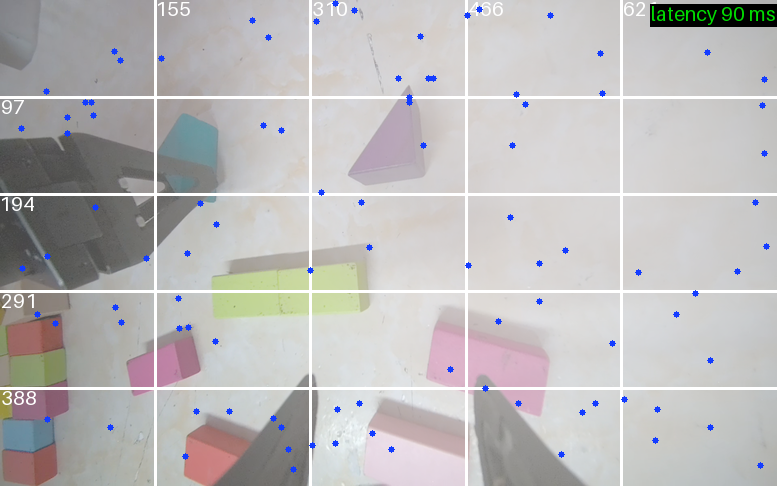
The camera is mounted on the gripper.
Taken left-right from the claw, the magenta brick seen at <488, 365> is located 5.2 cm right.
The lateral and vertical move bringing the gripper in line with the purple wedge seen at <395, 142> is 0.1 cm right and 6.5 cm up.
